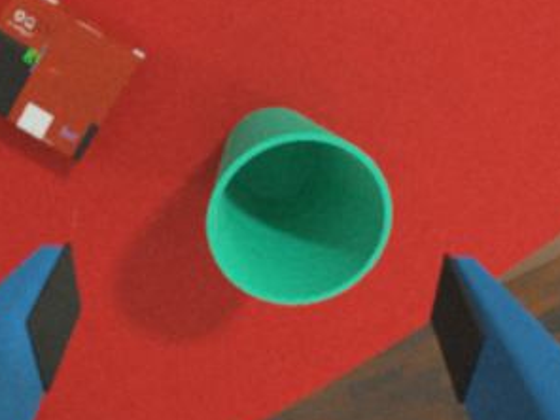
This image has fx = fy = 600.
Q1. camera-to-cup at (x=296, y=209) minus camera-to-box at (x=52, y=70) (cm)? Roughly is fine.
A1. 5 cm

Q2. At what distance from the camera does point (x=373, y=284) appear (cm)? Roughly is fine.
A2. 38 cm

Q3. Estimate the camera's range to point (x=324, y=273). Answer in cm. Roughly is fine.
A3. 28 cm

